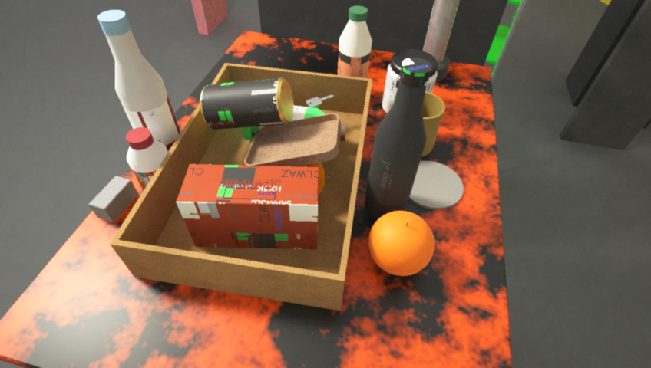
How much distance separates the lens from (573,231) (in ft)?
5.539

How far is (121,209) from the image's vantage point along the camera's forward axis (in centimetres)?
53.1

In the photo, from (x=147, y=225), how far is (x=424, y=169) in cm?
40.9

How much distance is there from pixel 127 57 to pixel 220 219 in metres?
0.230

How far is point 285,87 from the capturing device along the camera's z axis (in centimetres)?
53.4

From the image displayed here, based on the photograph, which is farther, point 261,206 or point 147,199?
point 147,199

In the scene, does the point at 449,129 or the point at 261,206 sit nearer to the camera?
the point at 261,206

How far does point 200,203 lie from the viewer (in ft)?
1.405

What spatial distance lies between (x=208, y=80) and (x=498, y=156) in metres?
1.697

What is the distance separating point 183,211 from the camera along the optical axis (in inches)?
17.29

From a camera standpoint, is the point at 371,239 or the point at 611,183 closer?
the point at 371,239

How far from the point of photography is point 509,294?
148.0cm

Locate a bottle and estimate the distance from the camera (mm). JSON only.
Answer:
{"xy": [398, 143], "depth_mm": 427}

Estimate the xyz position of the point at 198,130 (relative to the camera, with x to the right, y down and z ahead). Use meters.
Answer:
(-0.195, -0.082, 0.581)

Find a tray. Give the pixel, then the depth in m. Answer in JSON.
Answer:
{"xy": [296, 142], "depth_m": 0.542}

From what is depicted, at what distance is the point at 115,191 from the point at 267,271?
26.9 cm

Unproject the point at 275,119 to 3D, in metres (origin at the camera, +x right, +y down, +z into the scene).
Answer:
(-0.070, -0.090, 0.529)

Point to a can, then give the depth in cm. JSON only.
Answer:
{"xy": [247, 103], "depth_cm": 52.0}

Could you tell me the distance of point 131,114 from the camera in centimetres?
51.1

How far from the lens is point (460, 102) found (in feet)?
2.391
